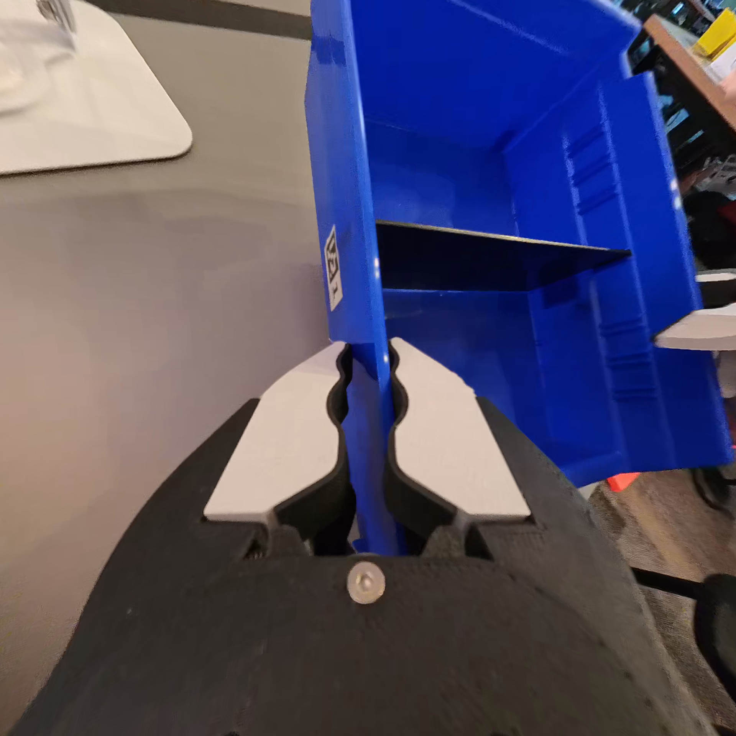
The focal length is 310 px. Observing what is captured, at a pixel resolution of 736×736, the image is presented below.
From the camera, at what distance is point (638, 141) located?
193 millimetres

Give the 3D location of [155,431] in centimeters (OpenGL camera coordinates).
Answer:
(-11.7, -3.5, -17.0)

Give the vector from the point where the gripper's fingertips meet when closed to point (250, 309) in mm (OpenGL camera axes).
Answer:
(-83, 31, -73)

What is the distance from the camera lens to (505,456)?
0.245ft

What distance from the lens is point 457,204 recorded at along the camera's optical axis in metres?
0.236

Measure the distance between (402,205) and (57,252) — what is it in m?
0.216

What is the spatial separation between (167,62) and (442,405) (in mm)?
384

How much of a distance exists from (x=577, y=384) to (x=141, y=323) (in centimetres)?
29.4

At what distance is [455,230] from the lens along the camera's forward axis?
0.142 meters

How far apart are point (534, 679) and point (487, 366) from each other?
20.0 centimetres

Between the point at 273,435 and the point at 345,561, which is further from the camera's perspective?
the point at 273,435

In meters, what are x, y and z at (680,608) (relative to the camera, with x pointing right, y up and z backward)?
(1.210, -0.932, -1.196)

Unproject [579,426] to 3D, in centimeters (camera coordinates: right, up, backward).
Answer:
(15.4, -4.2, -22.4)

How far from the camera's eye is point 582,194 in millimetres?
219

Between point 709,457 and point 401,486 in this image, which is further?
point 709,457

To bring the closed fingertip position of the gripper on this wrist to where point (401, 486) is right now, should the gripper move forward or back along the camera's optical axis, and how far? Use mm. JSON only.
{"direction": "back", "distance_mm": 72}

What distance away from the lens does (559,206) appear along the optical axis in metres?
0.231

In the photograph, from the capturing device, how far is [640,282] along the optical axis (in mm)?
195

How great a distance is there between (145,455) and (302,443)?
0.445 ft

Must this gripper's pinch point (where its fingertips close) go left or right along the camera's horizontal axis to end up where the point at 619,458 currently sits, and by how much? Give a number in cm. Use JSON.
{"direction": "right", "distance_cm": 16.6}

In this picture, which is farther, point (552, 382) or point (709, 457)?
point (552, 382)

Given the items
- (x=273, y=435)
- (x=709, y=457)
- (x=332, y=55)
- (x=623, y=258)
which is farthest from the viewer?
(x=623, y=258)

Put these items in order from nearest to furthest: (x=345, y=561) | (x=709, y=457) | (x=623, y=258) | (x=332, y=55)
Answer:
(x=345, y=561) < (x=332, y=55) < (x=709, y=457) < (x=623, y=258)

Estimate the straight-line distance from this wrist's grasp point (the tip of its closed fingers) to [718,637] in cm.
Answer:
28.8

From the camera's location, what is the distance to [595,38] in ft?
0.632

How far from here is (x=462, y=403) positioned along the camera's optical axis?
0.091 metres

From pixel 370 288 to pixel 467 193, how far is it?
187 mm
